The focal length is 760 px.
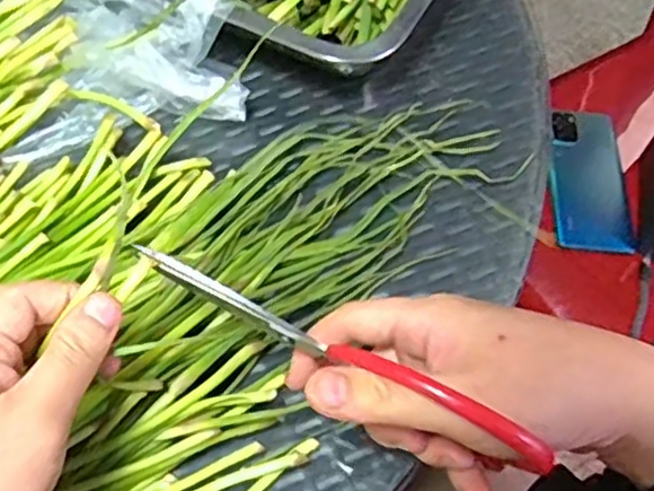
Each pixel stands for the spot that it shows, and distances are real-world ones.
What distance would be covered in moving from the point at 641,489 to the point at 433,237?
0.183m

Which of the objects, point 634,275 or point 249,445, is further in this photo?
point 634,275

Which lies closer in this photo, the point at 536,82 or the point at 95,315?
the point at 95,315

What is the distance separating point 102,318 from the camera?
0.313 m

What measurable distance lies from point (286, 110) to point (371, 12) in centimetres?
7.9

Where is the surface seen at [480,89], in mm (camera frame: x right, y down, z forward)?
(97, -98, 487)

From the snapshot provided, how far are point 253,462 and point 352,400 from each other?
0.106 m

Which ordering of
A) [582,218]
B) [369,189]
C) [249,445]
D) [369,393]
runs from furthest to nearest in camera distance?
1. [582,218]
2. [369,189]
3. [249,445]
4. [369,393]

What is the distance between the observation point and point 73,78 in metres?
0.488

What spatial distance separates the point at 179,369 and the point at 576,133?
0.503 m

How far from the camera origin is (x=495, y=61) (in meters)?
0.502

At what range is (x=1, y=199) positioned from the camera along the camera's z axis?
0.438 meters

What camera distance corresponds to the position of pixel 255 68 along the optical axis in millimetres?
507

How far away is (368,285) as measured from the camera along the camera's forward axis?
0.419 metres

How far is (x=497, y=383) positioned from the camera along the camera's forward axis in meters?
0.292

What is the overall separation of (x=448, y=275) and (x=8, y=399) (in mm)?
245

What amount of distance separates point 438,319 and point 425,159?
0.166 m

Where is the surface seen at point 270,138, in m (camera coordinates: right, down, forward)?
(-0.036, -0.067, 0.479)

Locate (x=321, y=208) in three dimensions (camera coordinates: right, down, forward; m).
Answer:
(-0.003, -0.021, 0.441)

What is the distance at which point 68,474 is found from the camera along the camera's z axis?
35.0cm

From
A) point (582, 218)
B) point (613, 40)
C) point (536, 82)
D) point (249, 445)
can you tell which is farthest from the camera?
point (613, 40)

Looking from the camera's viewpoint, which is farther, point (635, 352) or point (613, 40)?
point (613, 40)

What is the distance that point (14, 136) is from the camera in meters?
0.465
